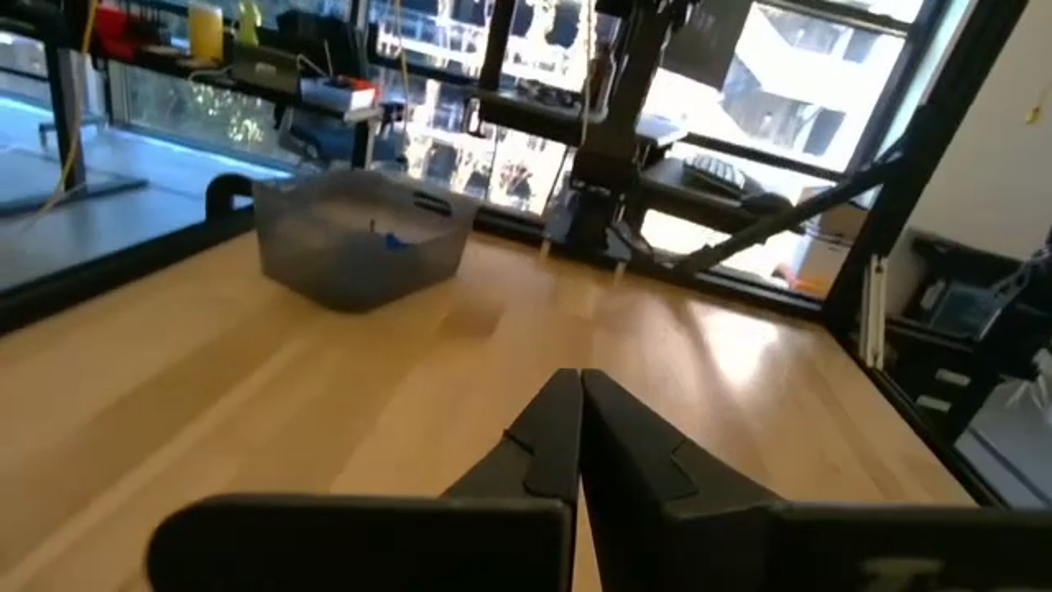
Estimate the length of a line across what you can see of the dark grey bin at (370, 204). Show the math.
Real span ≈ 20.7 cm
Edge pixels: (258, 240), (466, 240)
Span in the image = 466 − 258 = 208 px
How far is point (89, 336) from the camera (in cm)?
37.0
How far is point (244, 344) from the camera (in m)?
0.405
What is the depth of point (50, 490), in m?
0.258
